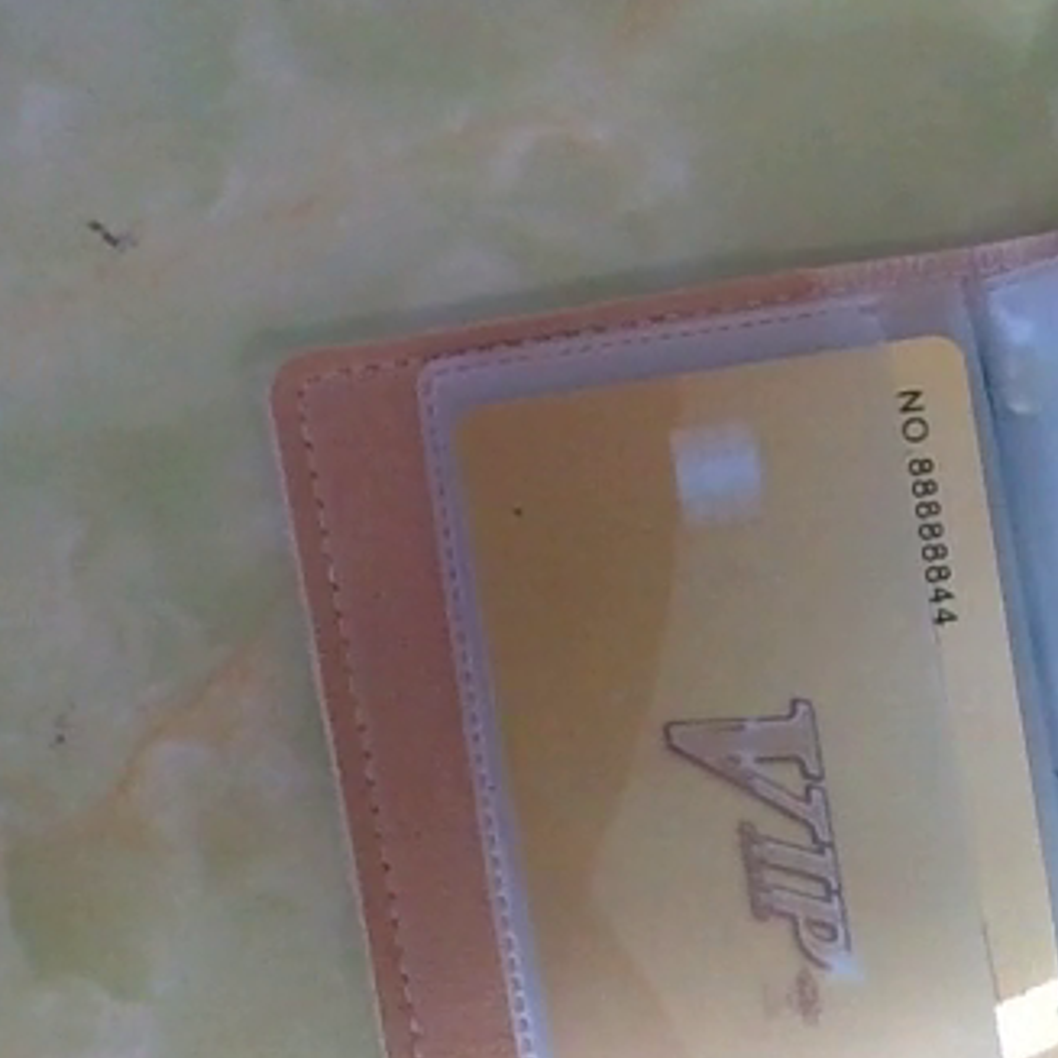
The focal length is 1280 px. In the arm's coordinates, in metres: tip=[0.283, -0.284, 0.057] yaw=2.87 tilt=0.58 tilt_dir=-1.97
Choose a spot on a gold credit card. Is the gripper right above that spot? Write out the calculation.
Gold credit card: at (778, 871)
Going straight down, the gripper lands at: (566, 812)
Gap right in the image ≈ 0.022 m
Gap up in the image ≈ -0.006 m
Image right, in the arm's axes = (cos(yaw), sin(yaw)) = (cos(2.87), sin(2.87)) = (-0.963, 0.268)
Image up, in the arm's axes = (-sin(yaw), cos(yaw)) = (-0.268, -0.963)
Move = gap right * image right + gap up * image up = 0.022 * (-0.963, 0.268) + (-0.006) * (-0.268, -0.963) = (-0.020, 0.012) m
Goal = tip + move = (0.283, -0.284) + (-0.020, 0.012) = (0.263, -0.272) m
Length of the move = sqrt((-0.020)^2 + 0.012^2) = 0.023 m
Lined up (within 0.02 m)? 0.023 >= 0.02, so no
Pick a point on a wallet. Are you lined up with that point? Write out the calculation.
Wallet: at (862, 668)
Going straight down, the gripper lands at: (566, 812)
Gap right in the image ≈ 0.031 m
Gap up in the image ≈ 0.015 m
Image right, in the arm's axes = (cos(yaw), sin(yaw)) = (cos(2.87), sin(2.87)) = (-0.963, 0.268)
Image up, in the arm's axes = (-sin(yaw), cos(yaw)) = (-0.268, -0.963)
Move = gap right * image right + gap up * image up = 0.031 * (-0.963, 0.268) + 0.015 * (-0.268, -0.963) = (-0.034, -0.006) m
Goal = tip + move = (0.283, -0.284) + (-0.034, -0.006) = (0.249, -0.290) m
Length of the move = sqrt((-0.034)^2 + (-0.006)^2) = 0.035 m
Lined up (within 0.02 m)? 0.035 >= 0.02, so no
